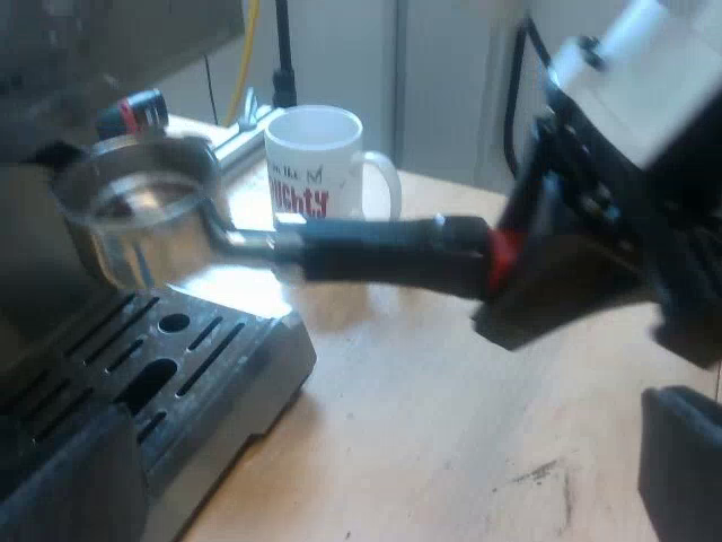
In this image, the depth of the spot at pixel (529, 487) is roughly 39.9 cm.
Between the white mug at (316, 164) and the metal holder at (141, 215), the object deeper in the scene is the white mug.
The picture puts the spot at pixel (702, 63) at a depth of 18.2 cm.
The distance of the spot at pixel (166, 209) from the white mug at (316, 164) is about 30.1 cm.
Judging by eye, the spot at pixel (618, 488) is 40.0 cm from the camera.
From the lens, the spot at pixel (24, 489) is about 8.7 cm away.
From where the picture was taken, the spot at pixel (166, 209) is about 24.8 cm away.
